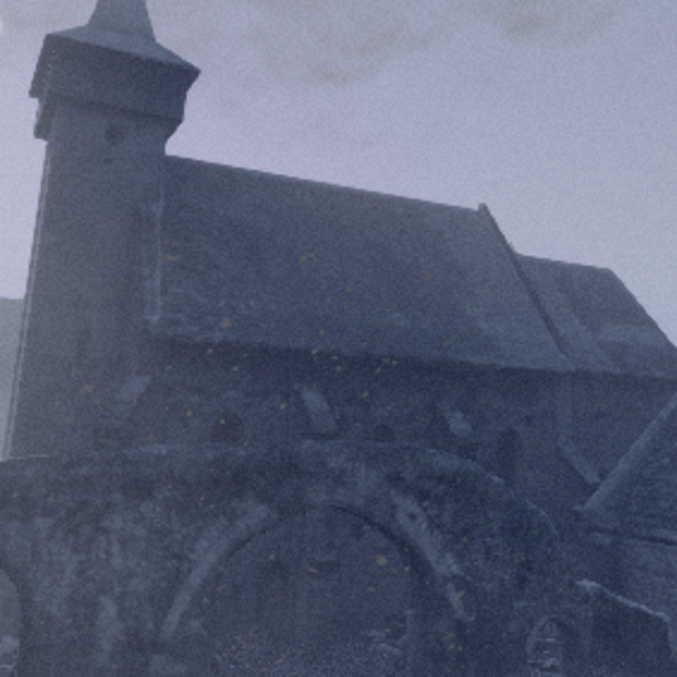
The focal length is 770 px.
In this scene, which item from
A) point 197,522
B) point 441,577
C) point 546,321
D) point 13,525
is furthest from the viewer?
point 546,321

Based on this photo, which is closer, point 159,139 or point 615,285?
point 159,139

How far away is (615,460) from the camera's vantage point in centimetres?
2541

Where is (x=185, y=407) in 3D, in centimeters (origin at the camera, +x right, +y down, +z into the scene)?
(-373, 158, 1910)

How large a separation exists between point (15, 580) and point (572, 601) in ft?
37.7

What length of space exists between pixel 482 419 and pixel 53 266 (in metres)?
12.8

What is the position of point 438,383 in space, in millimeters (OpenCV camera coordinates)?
(2892, 1176, 22342)

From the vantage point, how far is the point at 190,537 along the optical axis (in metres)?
14.9

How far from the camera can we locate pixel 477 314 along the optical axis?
24.3m

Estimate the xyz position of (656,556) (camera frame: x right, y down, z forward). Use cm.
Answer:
(800, 532, 2011)

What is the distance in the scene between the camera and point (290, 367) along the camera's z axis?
2040 centimetres

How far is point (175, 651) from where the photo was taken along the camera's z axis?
1467 cm

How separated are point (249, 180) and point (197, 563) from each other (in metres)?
13.3

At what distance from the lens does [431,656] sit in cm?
1643

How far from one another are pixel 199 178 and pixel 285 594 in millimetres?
12228

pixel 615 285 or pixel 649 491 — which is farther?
pixel 615 285

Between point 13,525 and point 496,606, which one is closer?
point 13,525

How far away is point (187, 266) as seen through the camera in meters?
20.7

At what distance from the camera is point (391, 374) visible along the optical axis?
2168 centimetres

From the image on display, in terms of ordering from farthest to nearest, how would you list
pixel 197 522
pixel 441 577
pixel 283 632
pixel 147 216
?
pixel 147 216 > pixel 283 632 > pixel 441 577 > pixel 197 522

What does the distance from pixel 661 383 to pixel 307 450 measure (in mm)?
15974

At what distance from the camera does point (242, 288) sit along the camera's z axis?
20.9 m

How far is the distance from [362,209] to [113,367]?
9.95 meters
